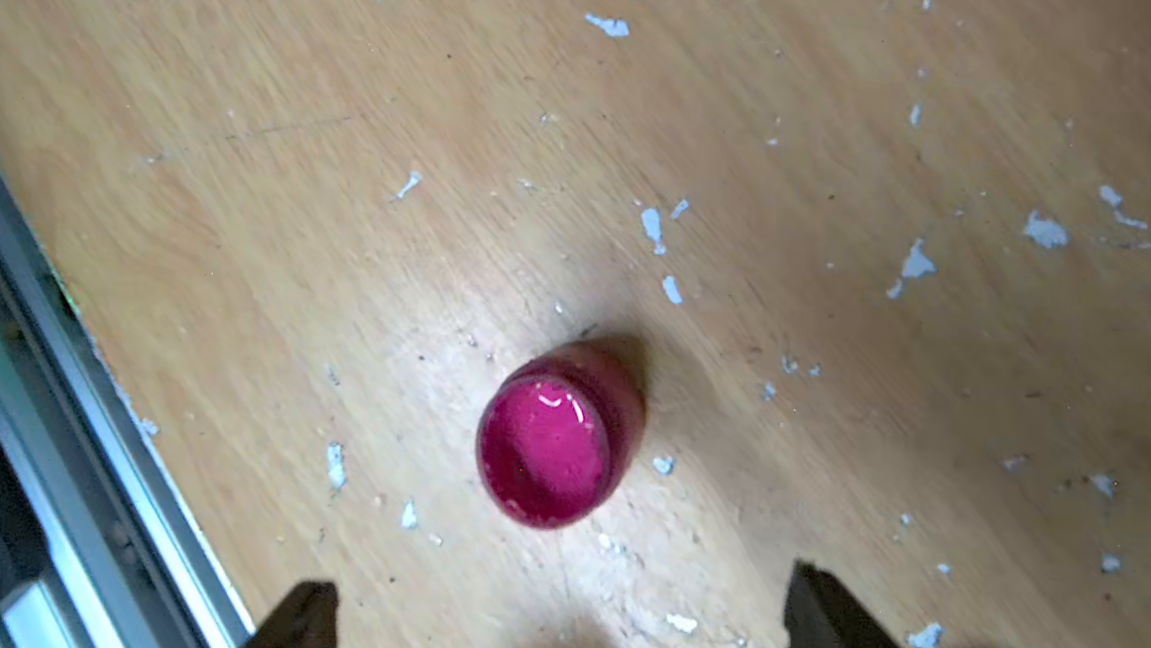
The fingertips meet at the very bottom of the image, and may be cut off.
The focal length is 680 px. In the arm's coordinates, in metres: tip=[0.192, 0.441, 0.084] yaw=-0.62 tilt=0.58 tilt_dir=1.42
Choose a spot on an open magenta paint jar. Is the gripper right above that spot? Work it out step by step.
Open magenta paint jar: at (545, 441)
Going straight down, the gripper lands at: (613, 502)
Error right in the image ≈ -0.014 m
Error up in the image ≈ 0.011 m
Image right, in the arm's axes = (cos(yaw), sin(yaw)) = (cos(-0.62), sin(-0.62)) = (0.814, -0.581)
Image up, in the arm's axes = (-sin(yaw), cos(yaw)) = (0.581, 0.814)
Move = error right × image right + error up × image up = -0.014 × (0.814, -0.581) + 0.011 × (0.581, 0.814) = (-0.005, 0.017) m
Goal = tip + move = (0.192, 0.441) + (-0.005, 0.017) = (0.187, 0.458) m
Distance to move = √((-0.005)² + 0.017²) = 0.018 m
Lined up (within 0.02 m)? 0.018 < 0.02, so yes
